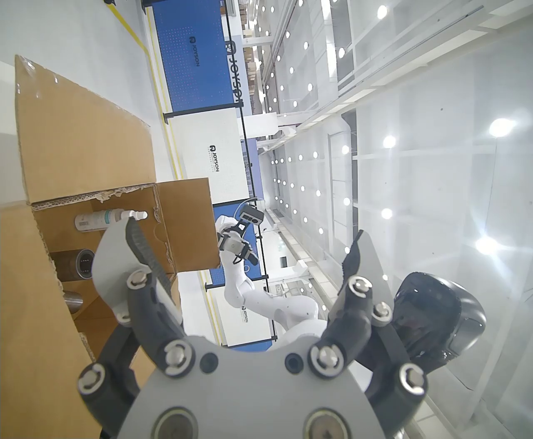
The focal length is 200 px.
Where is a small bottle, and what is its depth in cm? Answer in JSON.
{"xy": [100, 220], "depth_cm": 38.1}
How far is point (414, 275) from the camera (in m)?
0.463
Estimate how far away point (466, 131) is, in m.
2.744
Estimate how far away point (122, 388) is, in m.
0.065
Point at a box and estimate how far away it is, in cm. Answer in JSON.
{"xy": [88, 157], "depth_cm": 22.2}
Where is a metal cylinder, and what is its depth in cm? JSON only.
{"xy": [73, 264], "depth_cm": 30.6}
